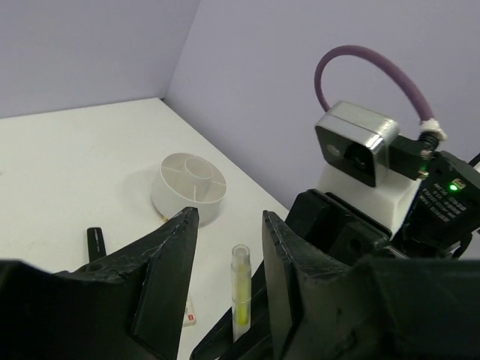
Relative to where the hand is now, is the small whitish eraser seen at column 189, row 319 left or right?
left
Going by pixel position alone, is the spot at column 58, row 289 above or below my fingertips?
below
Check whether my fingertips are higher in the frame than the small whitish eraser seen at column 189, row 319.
yes
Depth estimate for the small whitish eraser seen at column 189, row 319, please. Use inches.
approximately 19.3 in
